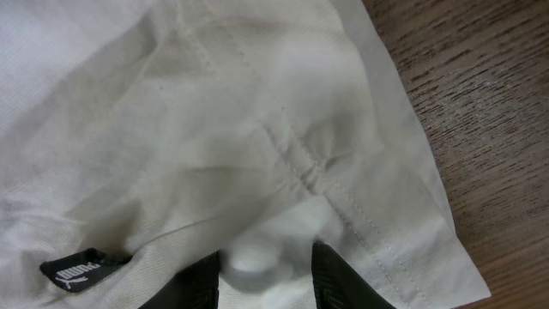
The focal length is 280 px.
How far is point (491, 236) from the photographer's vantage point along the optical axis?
0.104m

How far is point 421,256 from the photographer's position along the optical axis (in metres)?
0.100

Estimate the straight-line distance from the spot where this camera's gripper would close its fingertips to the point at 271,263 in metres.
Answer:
0.004

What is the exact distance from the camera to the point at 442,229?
0.097m

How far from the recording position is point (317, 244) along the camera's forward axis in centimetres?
9.1

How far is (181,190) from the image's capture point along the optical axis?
0.083 metres

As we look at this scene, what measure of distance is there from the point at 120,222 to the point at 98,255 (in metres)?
0.015

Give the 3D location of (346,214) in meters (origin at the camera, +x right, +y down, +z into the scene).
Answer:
(0.024, 0.020, 0.090)

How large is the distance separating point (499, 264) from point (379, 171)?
0.074m

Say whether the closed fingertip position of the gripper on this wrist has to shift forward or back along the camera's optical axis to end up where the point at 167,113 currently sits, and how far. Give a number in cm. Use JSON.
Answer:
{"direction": "back", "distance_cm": 2.1}

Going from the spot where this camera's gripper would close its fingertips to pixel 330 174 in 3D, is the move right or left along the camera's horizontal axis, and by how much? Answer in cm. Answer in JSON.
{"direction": "right", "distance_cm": 1.8}

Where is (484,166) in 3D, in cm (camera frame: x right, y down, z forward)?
(6.9, 0.4, 9.0)

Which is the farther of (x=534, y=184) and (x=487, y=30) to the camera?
(x=534, y=184)

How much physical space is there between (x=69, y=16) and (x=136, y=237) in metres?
0.064

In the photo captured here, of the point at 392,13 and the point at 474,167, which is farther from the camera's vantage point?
the point at 474,167

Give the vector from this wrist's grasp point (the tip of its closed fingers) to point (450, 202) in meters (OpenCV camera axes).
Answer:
(0.062, -0.018, 0.001)

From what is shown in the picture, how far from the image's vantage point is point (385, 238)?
0.095 meters

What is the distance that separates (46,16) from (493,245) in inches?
6.20

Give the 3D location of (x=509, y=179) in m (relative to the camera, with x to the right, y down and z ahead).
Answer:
(0.080, 0.009, 0.093)

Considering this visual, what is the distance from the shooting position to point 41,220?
8.4cm

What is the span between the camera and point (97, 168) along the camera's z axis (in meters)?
0.079

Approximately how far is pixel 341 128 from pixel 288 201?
2.8cm

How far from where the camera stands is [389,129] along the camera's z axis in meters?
0.081
